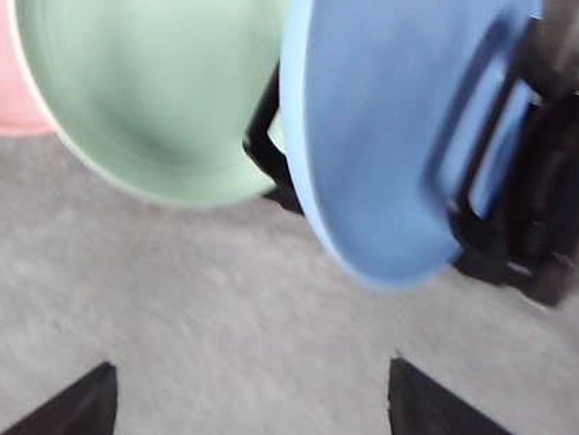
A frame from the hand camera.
More than 14 cm between the camera and the blue plate @ (407, 78)? (yes/no) Answer: yes
In terms of depth, which comes first from the camera: the spot at pixel (338, 94) or the spot at pixel (524, 77)? Answer: Between the spot at pixel (524, 77) and the spot at pixel (338, 94), the nearer to the camera turns out to be the spot at pixel (338, 94).
What is the depth value of the spot at pixel (283, 234)? Answer: In camera coordinates, the spot at pixel (283, 234) has a depth of 38.4 cm.
